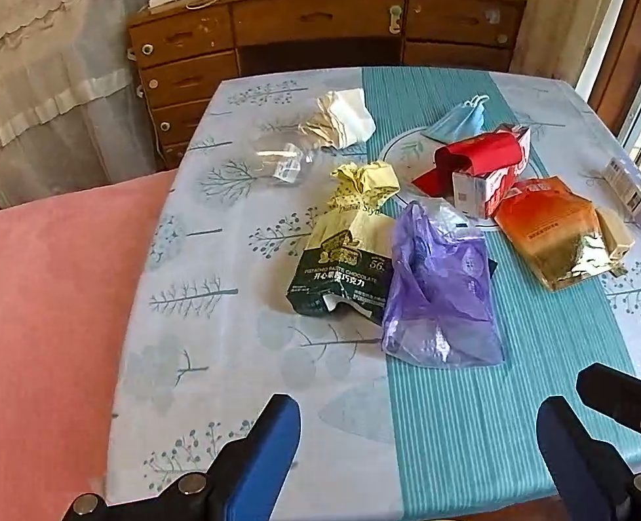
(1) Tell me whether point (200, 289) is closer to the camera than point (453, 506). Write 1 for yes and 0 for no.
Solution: 0
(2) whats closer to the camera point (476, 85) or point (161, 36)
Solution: point (476, 85)
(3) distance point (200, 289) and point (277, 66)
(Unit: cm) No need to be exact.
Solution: 101
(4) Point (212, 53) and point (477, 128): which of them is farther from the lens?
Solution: point (212, 53)
